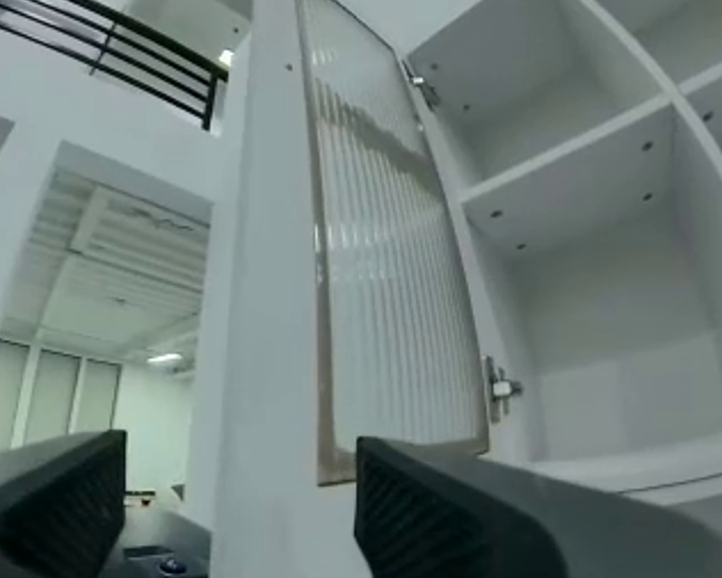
camera proximity the door at [378, 291] vs the point at [300, 243]:
The point at [300, 243].
real distance the point at [99, 318] to the door at [378, 291]:
4.320 meters.
shallower of the point at [227, 279] and the point at [3, 304]:
The point at [3, 304].
